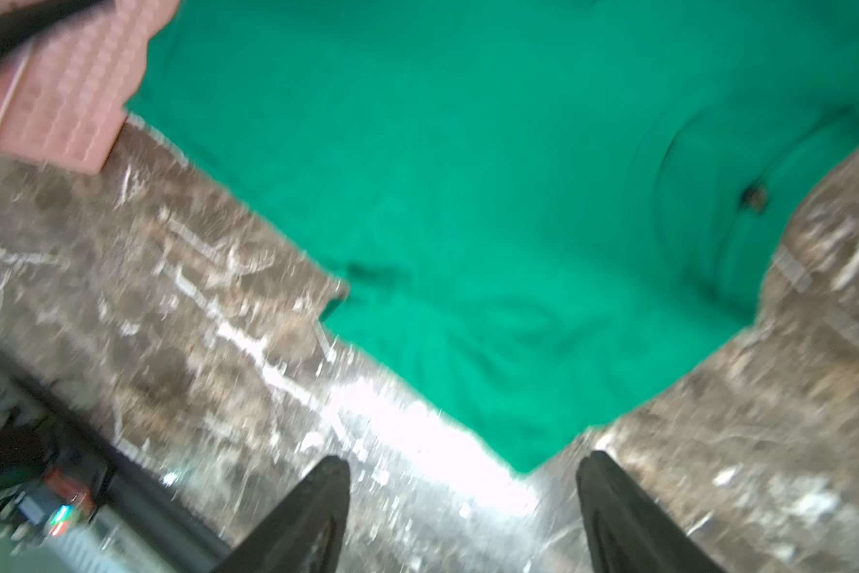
1. How far back from the lens is the green cloth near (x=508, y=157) in millimetres? No need to be exact. Spell it out.
two hundred fifty-eight millimetres
2. Does the end effector need a leftward or rightward shift to align with the green cloth?
right
